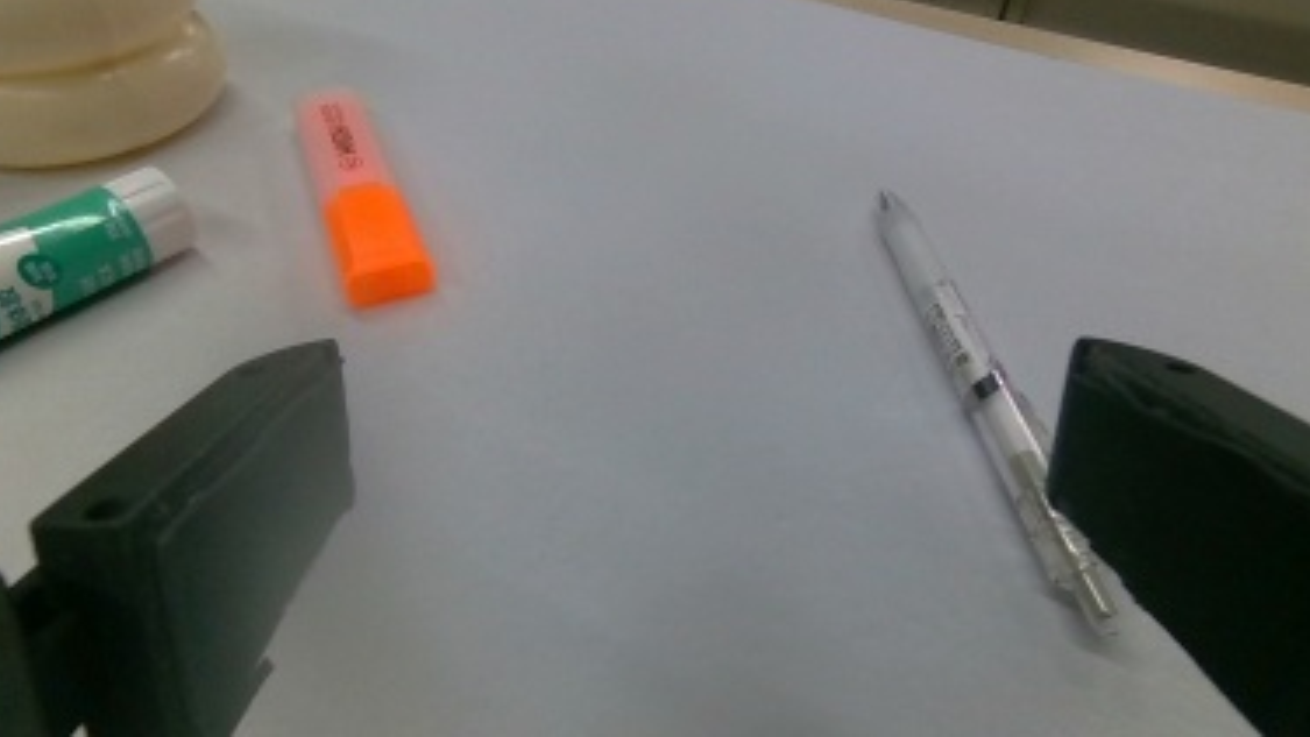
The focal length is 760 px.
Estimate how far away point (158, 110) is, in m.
0.260
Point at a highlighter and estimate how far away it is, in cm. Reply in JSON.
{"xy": [382, 260], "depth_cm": 20.4}
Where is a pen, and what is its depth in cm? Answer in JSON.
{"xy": [1014, 434], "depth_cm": 17.2}
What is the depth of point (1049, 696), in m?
0.133
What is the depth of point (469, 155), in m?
0.271
